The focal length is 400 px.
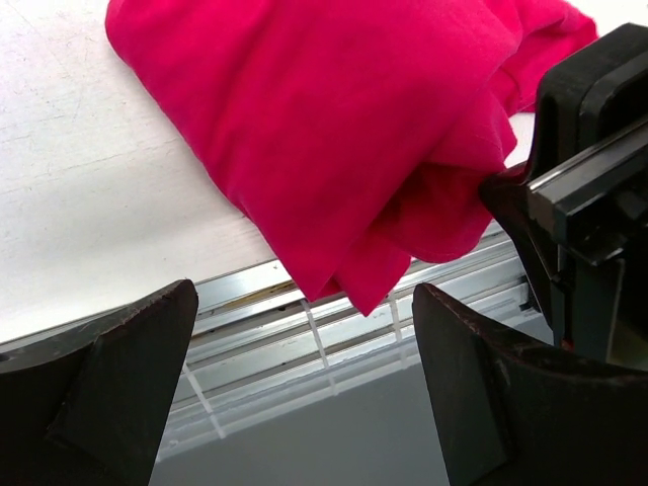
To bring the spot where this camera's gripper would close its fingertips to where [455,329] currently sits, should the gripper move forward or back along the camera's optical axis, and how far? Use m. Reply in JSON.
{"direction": "back", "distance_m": 0.047}

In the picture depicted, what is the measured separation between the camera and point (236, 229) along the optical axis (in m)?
0.266

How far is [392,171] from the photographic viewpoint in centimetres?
18.3

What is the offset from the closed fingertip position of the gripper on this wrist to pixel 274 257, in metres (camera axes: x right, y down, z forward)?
(-0.024, -0.009, 0.131)

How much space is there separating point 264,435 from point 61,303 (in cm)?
19.3

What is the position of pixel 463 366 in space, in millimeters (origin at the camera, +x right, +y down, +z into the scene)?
(36, 29, 98)

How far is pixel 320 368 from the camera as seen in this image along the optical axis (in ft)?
1.073

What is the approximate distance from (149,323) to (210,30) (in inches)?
5.58

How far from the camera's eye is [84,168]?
0.230 meters

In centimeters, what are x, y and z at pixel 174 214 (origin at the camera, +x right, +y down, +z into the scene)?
(-9.0, -2.1, 25.2)

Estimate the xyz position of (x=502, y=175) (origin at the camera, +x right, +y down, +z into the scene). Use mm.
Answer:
(77, -30, 164)

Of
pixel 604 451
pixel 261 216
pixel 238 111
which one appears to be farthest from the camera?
pixel 261 216

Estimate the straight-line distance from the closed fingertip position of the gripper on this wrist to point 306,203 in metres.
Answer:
0.067

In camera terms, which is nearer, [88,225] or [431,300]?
[431,300]

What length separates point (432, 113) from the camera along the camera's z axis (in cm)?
17.0

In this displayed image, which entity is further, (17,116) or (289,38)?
(17,116)

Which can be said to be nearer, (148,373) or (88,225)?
(148,373)

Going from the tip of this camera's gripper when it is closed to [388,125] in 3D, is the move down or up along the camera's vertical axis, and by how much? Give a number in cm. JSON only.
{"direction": "up", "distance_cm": 7.1}

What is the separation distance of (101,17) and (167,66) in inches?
2.01

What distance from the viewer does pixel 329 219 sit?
0.673ft

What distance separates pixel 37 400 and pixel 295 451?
32.7 cm

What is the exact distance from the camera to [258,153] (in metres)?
0.202

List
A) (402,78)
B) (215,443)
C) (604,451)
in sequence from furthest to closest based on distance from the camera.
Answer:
(215,443) > (402,78) > (604,451)

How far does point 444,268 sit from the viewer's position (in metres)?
0.326

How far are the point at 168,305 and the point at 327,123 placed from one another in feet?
0.359

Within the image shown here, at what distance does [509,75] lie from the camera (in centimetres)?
25.7

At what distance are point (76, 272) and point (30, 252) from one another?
0.027 meters
